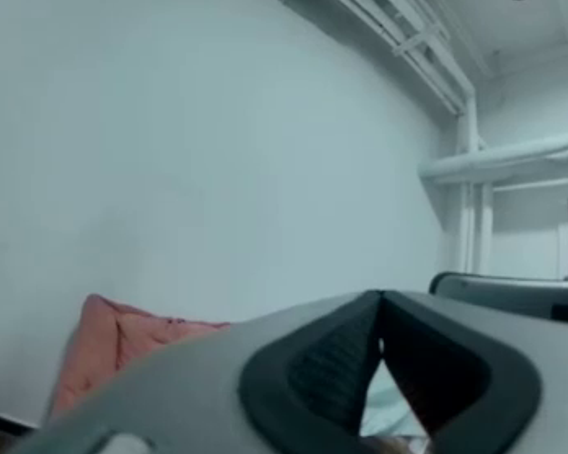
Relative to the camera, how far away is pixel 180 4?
1061 mm

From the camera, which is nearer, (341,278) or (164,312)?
(164,312)

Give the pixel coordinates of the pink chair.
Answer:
[124,337]

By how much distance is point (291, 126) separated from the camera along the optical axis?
139.4 centimetres

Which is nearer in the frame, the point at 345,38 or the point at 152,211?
the point at 152,211

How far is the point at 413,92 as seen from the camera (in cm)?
190.0

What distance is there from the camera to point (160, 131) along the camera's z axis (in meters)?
1.125

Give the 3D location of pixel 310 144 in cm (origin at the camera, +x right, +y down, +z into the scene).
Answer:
(15.0, -50.4, 145.8)

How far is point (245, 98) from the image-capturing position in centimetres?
127.2

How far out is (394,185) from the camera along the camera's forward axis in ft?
5.854

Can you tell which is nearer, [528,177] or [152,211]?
[152,211]

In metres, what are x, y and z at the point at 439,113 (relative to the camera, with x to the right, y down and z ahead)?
(1.670, -1.234, 2.109)

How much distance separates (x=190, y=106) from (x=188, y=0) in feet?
2.164

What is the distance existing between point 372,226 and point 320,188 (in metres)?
0.512

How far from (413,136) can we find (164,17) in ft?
6.835

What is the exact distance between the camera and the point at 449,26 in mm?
1301

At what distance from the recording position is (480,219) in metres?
1.694

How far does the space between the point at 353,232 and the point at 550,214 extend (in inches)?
64.75
